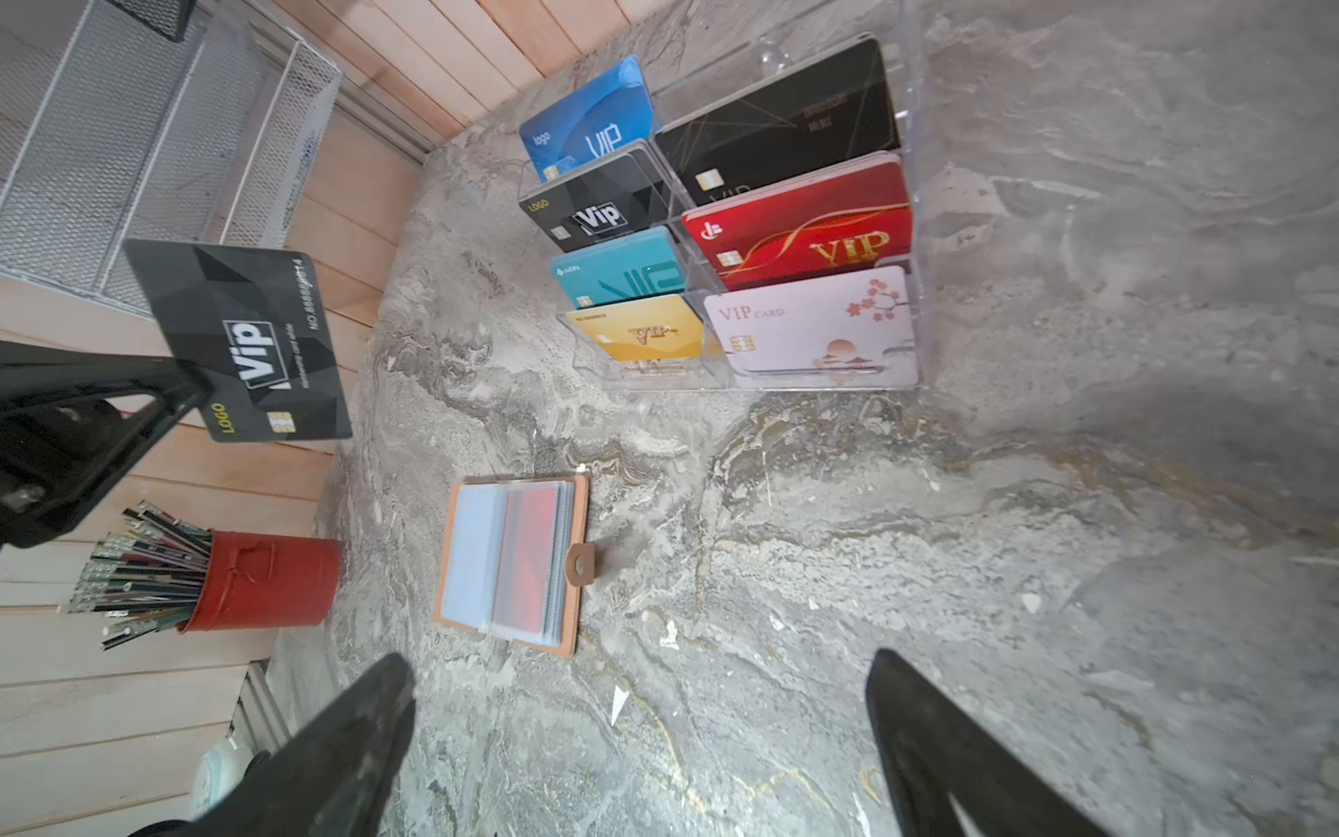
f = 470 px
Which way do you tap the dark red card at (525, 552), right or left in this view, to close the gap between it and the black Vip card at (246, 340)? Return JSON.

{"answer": "left"}

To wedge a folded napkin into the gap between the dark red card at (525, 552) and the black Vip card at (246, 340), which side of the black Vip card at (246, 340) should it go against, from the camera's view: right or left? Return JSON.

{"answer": "right"}

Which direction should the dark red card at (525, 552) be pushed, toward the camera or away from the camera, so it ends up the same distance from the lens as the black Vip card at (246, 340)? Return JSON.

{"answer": "toward the camera"}

